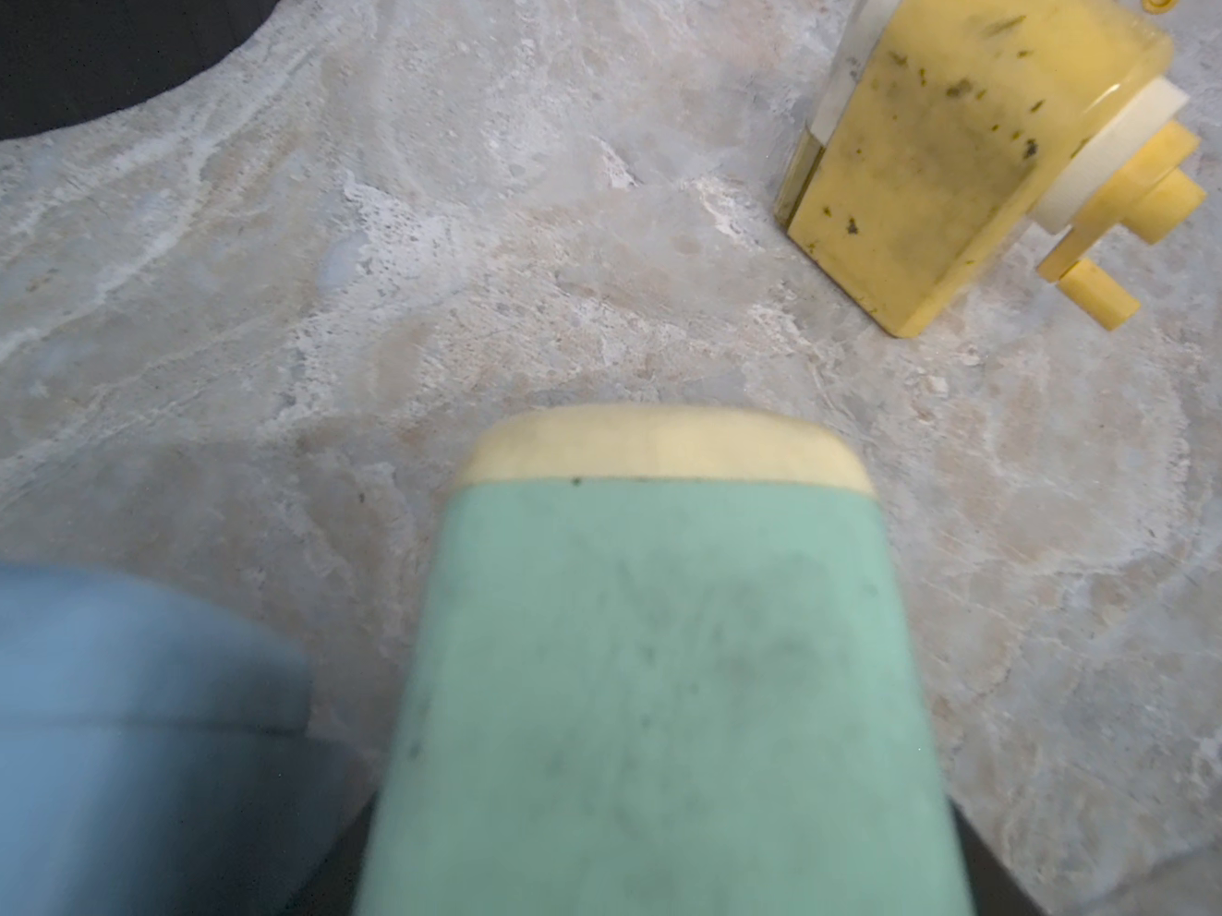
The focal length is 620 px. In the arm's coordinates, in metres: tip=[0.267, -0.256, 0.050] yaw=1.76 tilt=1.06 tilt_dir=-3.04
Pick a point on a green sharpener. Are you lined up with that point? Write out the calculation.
Green sharpener: pixel (647, 671)
Where the gripper would land, going straight down: (657, 722)
Error right in the image: about -0.007 m
Error up in the image: about -0.001 m
Image right, in the arm's axes = (cos(yaw), sin(yaw)) = (cos(1.76), sin(1.76)) = (-0.188, 0.982)
Image up, in the arm's axes = (-sin(yaw), cos(yaw)) = (-0.982, -0.188)
Move = error right * image right + error up * image up = -0.007 * (-0.188, 0.982) + (-0.001) * (-0.982, -0.188) = (0.002, -0.007) m
New position = tip + move = (0.267, -0.256) + (0.002, -0.007) = (0.269, -0.263) m
Distance to move = sqrt(0.002^2 + (-0.007)^2) = 0.007 m
Lined up (within 0.02 m)? 0.007 < 0.02, so yes
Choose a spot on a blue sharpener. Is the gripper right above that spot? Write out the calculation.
Blue sharpener: pixel (23, 719)
Where the gripper would land, going straight down: (657, 722)
Error right in the image: about -0.062 m
Error up in the image: about -0.004 m
Image right, in the arm's axes = (cos(yaw), sin(yaw)) = (cos(1.76), sin(1.76)) = (-0.188, 0.982)
Image up, in the arm's axes = (-sin(yaw), cos(yaw)) = (-0.982, -0.188)
Move = error right * image right + error up * image up = -0.062 * (-0.188, 0.982) + (-0.004) * (-0.982, -0.188) = (0.016, -0.060) m
New position = tip + move = (0.267, -0.256) + (0.016, -0.060) = (0.283, -0.316) m
Distance to move = sqrt(0.016^2 + (-0.060)^2) = 0.062 m
Lined up (within 0.02 m)? 0.062 >= 0.02, so no
